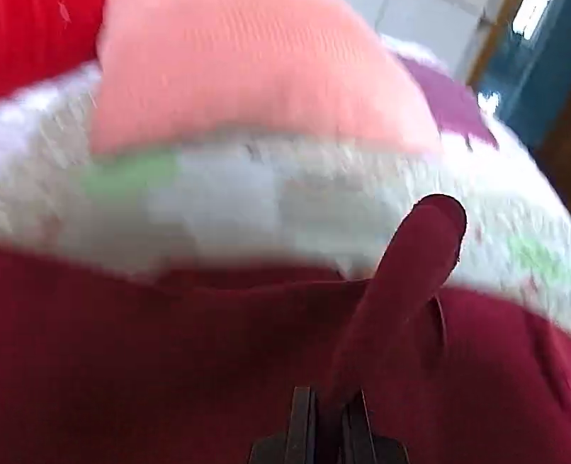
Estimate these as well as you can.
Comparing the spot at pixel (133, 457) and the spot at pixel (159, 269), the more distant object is the spot at pixel (159, 269).
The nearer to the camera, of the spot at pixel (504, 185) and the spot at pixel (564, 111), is the spot at pixel (504, 185).
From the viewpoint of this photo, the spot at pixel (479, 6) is 1700 millimeters away.
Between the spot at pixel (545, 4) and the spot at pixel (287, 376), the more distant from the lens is the spot at pixel (545, 4).
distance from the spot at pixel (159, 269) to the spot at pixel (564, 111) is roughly 3286 millimeters
